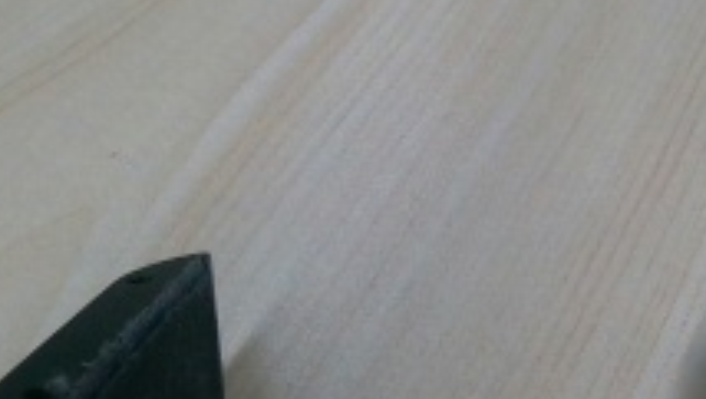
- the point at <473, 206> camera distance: 5 inches.
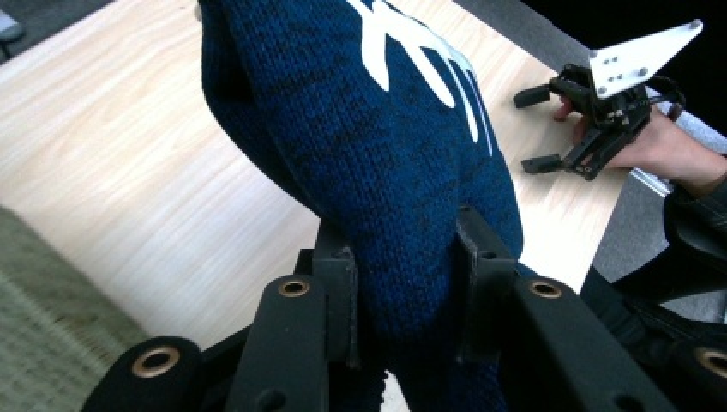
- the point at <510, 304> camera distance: 3 inches.
